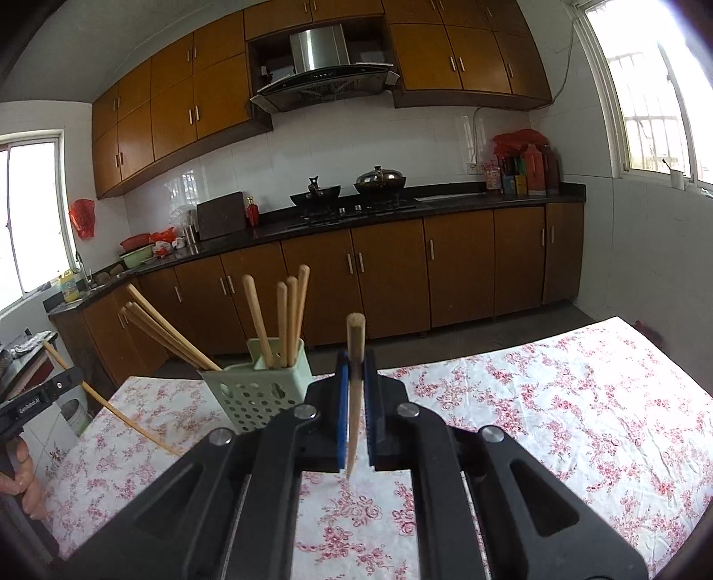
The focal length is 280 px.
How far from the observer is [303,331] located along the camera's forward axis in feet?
5.241

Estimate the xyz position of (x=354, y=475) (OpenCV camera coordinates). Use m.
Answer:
(-0.001, 0.220, 0.274)

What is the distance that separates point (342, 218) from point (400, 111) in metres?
0.983

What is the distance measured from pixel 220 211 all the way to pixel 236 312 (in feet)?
2.670

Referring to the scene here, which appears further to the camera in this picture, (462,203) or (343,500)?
(462,203)

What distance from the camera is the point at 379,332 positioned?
159.5 cm

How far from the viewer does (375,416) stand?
7.9 cm

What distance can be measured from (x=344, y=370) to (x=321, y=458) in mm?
43

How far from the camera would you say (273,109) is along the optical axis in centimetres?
150.7

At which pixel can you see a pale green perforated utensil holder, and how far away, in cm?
[256,384], 28.9 cm

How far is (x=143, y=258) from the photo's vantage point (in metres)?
1.719

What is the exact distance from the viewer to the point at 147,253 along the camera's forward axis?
174.5 cm

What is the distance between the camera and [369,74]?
120.0 centimetres

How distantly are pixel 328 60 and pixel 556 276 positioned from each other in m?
1.986

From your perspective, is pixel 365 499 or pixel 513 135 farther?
pixel 513 135

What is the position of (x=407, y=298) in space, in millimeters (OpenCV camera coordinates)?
(292, 39, 1509)

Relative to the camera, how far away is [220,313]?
1552 millimetres

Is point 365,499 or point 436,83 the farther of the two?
point 436,83
